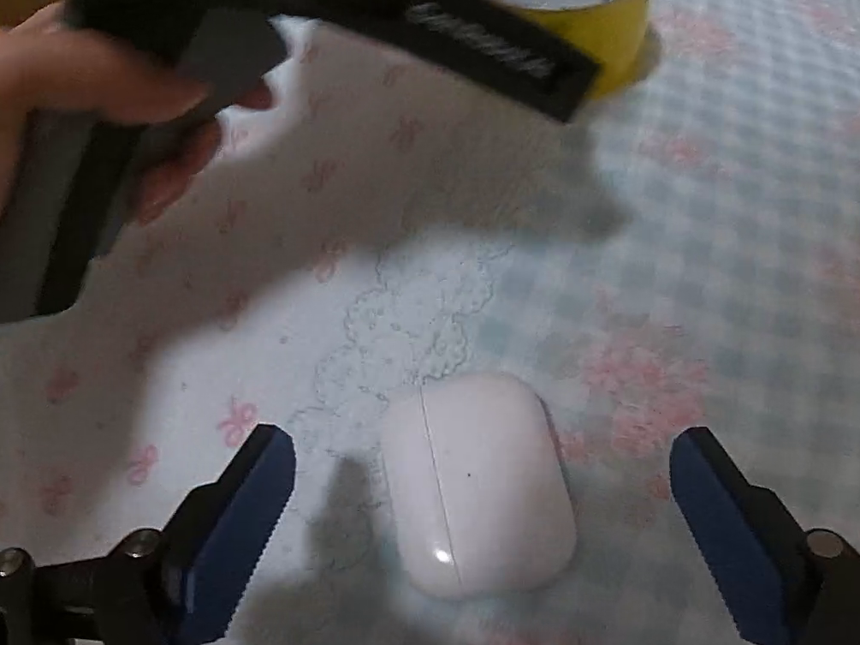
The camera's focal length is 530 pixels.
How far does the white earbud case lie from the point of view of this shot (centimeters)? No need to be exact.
11
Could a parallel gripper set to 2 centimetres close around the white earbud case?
no
